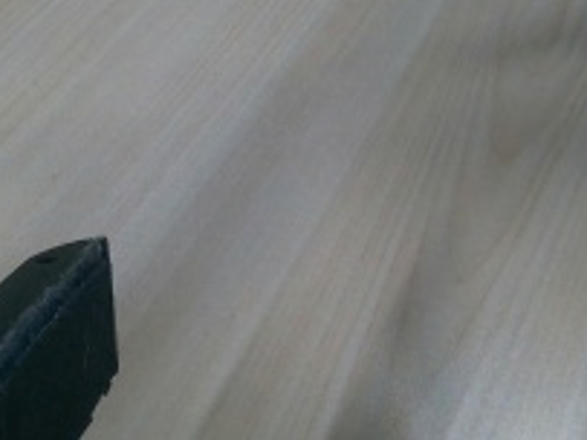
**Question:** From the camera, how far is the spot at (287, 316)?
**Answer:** 14.9 cm

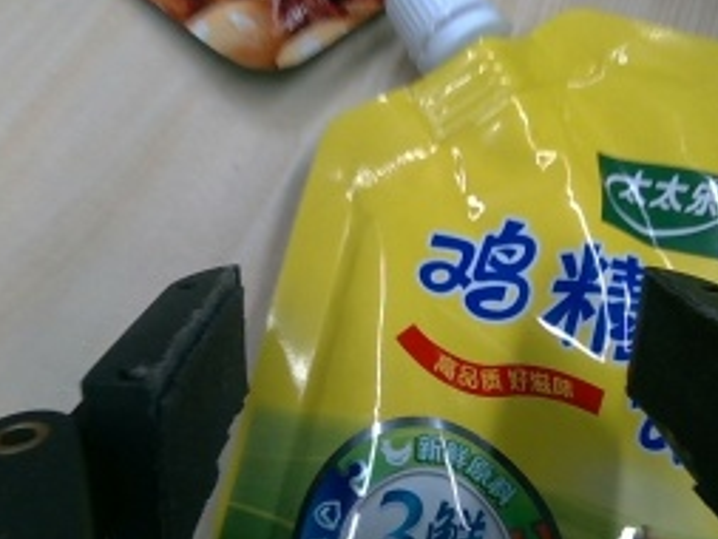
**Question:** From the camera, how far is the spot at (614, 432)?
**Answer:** 10.3 cm

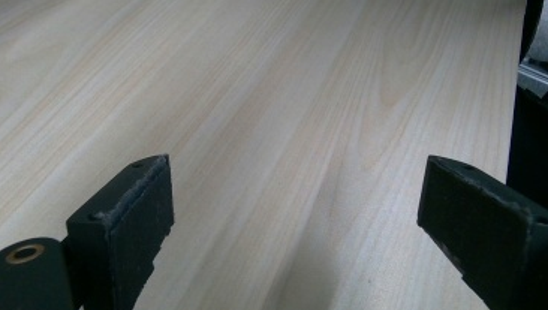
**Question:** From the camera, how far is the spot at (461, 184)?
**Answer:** 7.8 cm

